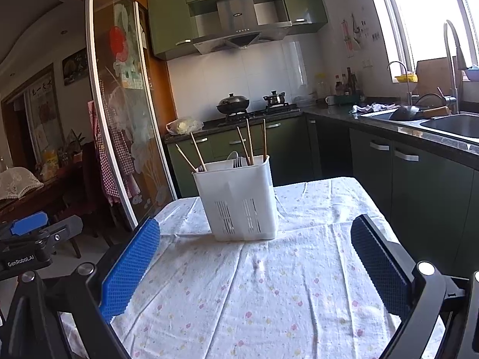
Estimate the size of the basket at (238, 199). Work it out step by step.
True span ≈ 16.3 cm
Opposite edges: (230, 160), (242, 240)
Span in pixels = √((242 - 230)² + (240 - 160)²) = 81 px
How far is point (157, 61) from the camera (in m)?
2.201
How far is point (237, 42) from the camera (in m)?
2.150
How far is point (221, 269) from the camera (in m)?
0.376
